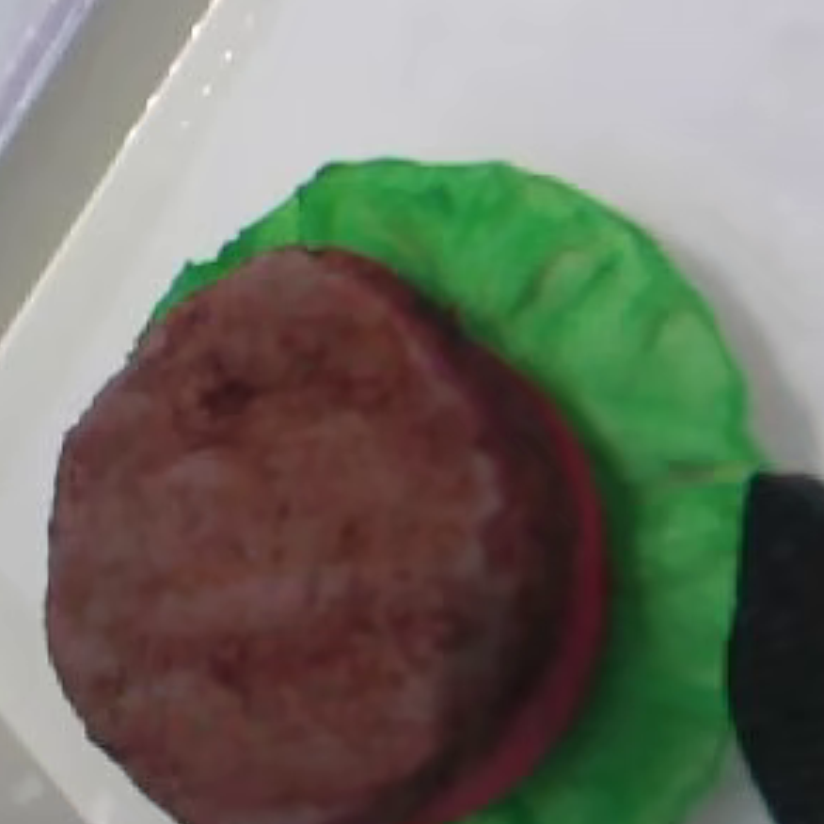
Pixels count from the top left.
Width of the dark brown meat patty at (309, 529) please. [centimetres] about 8.1 cm
Depth estimate for the dark brown meat patty at (309, 529), please. [centimetres] about 19.7 cm
